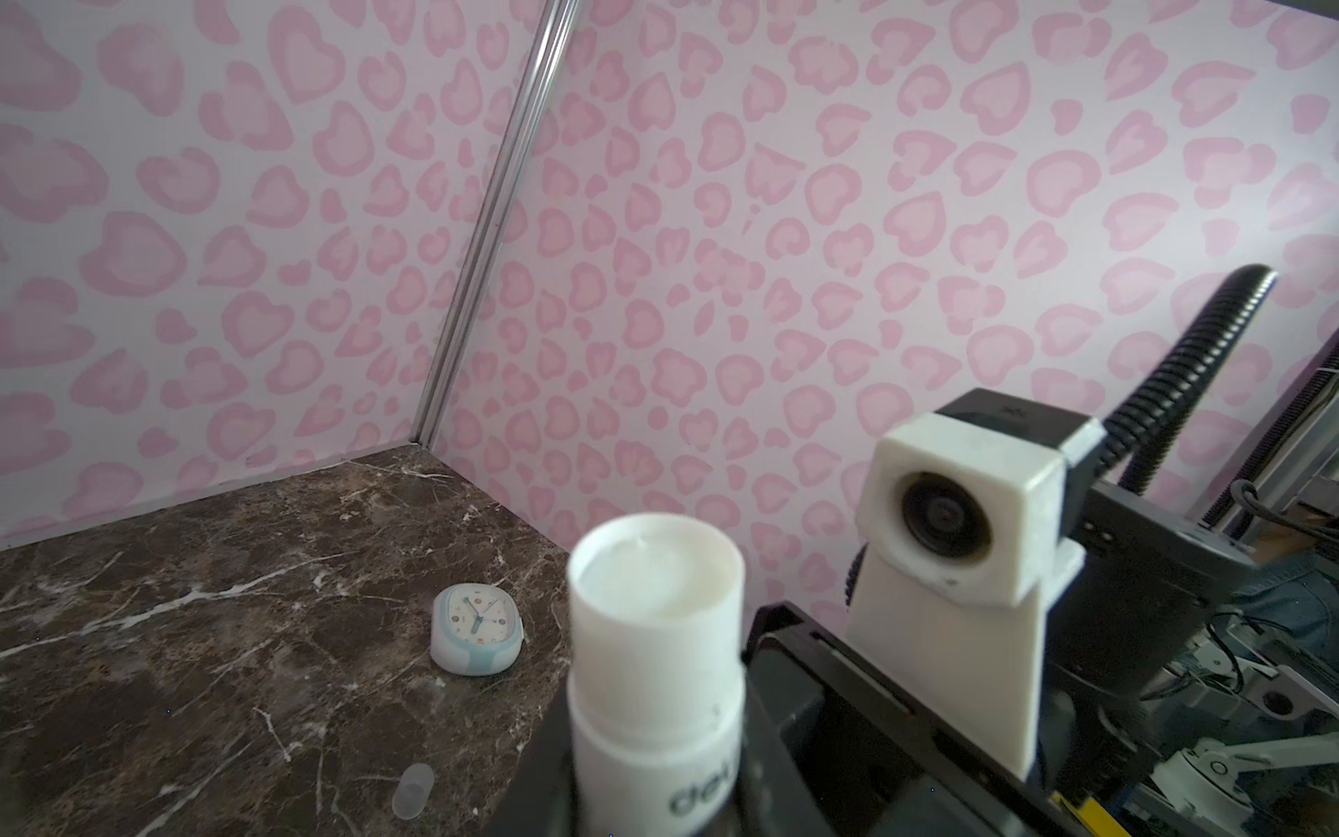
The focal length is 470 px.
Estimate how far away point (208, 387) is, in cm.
51.6
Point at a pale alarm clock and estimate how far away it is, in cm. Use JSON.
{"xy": [476, 617], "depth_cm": 52.1}
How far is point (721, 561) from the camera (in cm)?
6.3
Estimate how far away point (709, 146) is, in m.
0.67
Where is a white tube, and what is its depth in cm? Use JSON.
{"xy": [653, 568], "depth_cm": 6.1}
